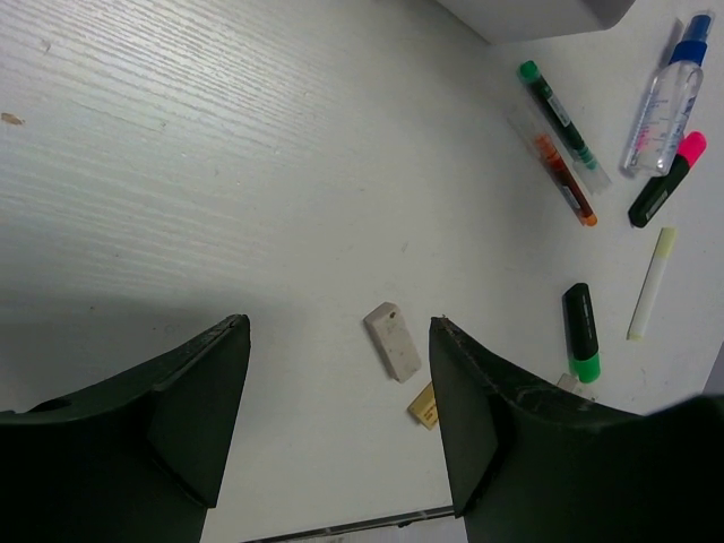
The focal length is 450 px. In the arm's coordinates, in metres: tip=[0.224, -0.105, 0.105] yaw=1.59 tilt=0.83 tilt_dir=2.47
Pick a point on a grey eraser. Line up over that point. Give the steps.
Grey eraser: pixel (386, 325)
Spot straight below the gripper: (239, 267)
Gap right in the image ≈ 0.085 m
Gap up in the image ≈ -0.048 m
Image right, in the arm's axes = (cos(yaw), sin(yaw)) = (cos(1.59), sin(1.59)) = (-0.019, 1.000)
Image up, in the arm's axes = (-sin(yaw), cos(yaw)) = (-1.000, -0.019)
Move = gap right × image right + gap up × image up = 0.085 × (-0.019, 1.000) + (-0.048) × (-1.000, -0.019) = (0.046, 0.086) m
Target = tip + move = (0.224, -0.105) + (0.046, 0.086) = (0.270, -0.019) m
Distance to move = √(0.046² + 0.086²) = 0.098 m
Already lined up (within 0.02 m)? 0.098 ≥ 0.02, so no
